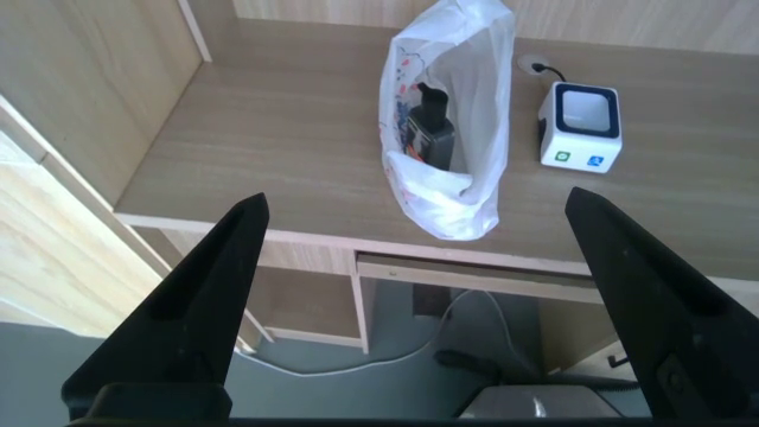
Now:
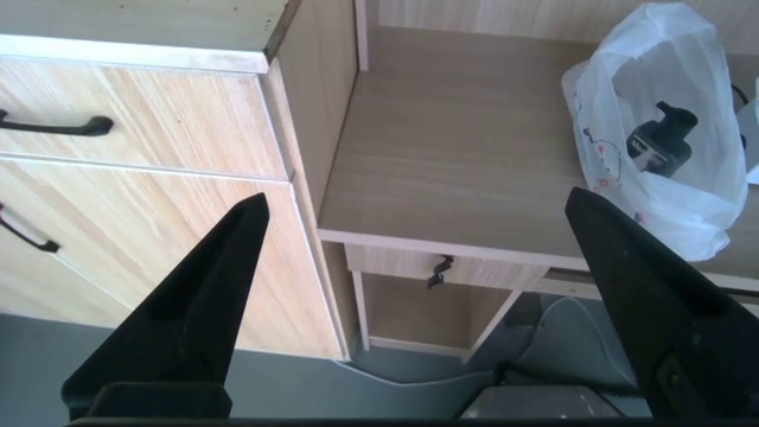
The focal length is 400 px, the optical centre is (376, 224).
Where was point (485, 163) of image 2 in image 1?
[297, 148]
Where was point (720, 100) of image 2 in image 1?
[499, 81]
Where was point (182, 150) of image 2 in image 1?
out of view
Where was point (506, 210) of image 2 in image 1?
[303, 193]
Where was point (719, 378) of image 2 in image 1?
on the gripper
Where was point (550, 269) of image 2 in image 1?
[358, 252]
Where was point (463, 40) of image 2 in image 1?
[317, 31]
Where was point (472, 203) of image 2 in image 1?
[271, 187]
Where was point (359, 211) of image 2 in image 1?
[158, 196]
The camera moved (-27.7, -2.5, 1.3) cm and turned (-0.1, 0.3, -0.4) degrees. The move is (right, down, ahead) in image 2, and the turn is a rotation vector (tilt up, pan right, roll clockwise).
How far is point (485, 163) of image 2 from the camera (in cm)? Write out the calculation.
In image 1: (297, 148)
Lens distortion: small
Corrected for the turn = (297, 148) rotated by (0.1, -0.3, 0.4) degrees = (295, 147)
Shift in x = 295 - 485 = -190 px
Pixels from centre = 295 - 376 = -81 px
Depth = (focal length * move right - pixels from centre * move ahead) / shift = (400 * (-27.7) - (-81) * 1.3) / (-190) = (-11080 - (-105.3)) / (-190) = -10974.7 / (-190) = 57.8 cm
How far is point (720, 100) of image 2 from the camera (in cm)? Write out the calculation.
In image 1: (499, 81)
Lens distortion: small
Corrected for the turn = (499, 81) rotated by (0.1, -0.3, 0.4) degrees = (498, 81)
Shift in x = 498 - 720 = -222 px
Pixels from centre = 498 - 376 = 122 px
Depth = (focal length * move right - pixels from centre * move ahead) / shift = (400 * (-27.7) - 122 * 1.3) / (-222) = (-11080 - 158.6) / (-222) = -11238.6 / (-222) = 50.6 cm
